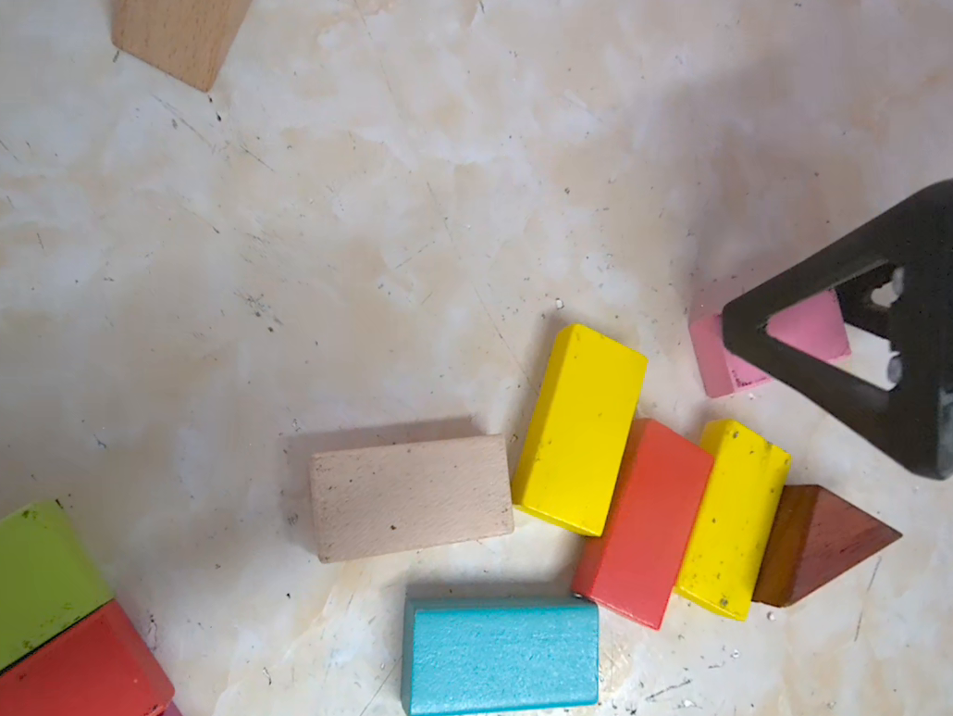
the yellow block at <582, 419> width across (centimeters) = 3.3
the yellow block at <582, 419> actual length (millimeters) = 61
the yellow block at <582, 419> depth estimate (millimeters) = 203
